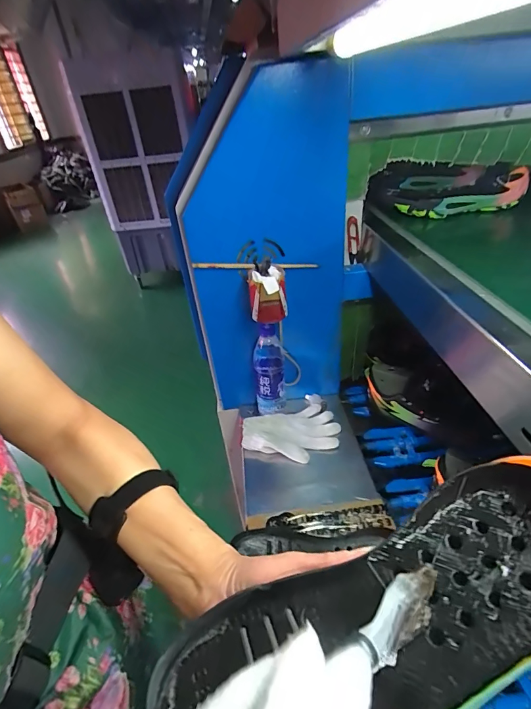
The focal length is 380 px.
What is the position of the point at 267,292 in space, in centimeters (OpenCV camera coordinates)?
(0.4, -10.4, 62.7)

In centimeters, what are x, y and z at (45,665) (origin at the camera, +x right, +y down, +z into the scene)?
(-15.8, 22.3, 26.9)

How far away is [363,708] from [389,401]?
69.1 centimetres

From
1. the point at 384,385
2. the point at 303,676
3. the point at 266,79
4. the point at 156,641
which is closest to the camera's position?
the point at 303,676

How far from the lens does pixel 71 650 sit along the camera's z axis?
290 millimetres

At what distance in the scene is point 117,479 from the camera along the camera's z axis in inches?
13.27

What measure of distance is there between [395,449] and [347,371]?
242mm

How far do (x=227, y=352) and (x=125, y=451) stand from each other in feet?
1.608

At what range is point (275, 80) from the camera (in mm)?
543

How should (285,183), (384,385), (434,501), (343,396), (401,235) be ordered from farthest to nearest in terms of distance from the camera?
(343,396) > (384,385) > (285,183) > (401,235) > (434,501)

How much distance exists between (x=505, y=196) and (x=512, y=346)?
45.8 centimetres

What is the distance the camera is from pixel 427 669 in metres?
0.190

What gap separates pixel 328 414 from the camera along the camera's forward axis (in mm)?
813

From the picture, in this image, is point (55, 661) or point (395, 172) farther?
point (395, 172)

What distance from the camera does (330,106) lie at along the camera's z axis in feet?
1.904

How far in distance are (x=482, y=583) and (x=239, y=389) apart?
693 millimetres

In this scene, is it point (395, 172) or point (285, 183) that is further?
point (395, 172)

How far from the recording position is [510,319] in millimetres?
396

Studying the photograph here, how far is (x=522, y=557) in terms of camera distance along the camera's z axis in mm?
199

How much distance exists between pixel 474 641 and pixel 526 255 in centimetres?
76.3

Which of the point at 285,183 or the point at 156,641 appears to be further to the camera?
the point at 285,183

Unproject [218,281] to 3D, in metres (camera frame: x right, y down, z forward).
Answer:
(-0.088, -0.136, 0.706)

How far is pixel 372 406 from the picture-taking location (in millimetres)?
875
